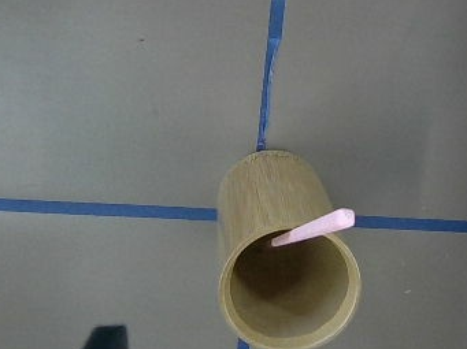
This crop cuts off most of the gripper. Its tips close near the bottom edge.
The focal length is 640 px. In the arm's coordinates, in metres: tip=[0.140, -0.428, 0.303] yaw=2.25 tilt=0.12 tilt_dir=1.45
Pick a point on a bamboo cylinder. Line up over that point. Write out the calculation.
Bamboo cylinder: pixel (288, 297)
Going straight down, the gripper lands at: (253, 104)
Offset right in the picture: about 0.015 m
Offset up in the picture: about -0.118 m
Picture right, in the arm's axes = (cos(yaw), sin(yaw)) = (cos(2.25), sin(2.25)) = (-0.628, 0.778)
Picture up, in the arm's axes = (-sin(yaw), cos(yaw)) = (-0.778, -0.628)
Move = offset right * picture right + offset up * picture up = 0.015 * (-0.628, 0.778) + (-0.118) * (-0.778, -0.628) = (0.082, 0.086) m
Goal = tip + move = (0.140, -0.428) + (0.082, 0.086) = (0.222, -0.342) m
Distance to move = sqrt(0.082^2 + 0.086^2) = 0.119 m
Lined up to begin with (within 0.02 m)? 0.119 >= 0.02, so no
